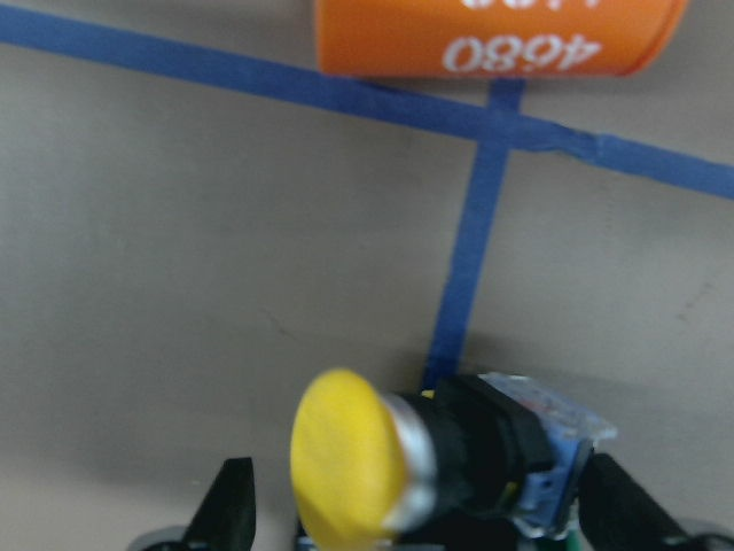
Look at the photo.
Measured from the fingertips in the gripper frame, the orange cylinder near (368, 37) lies 1.3 cm to the left, 11.5 cm up and 2.8 cm back.
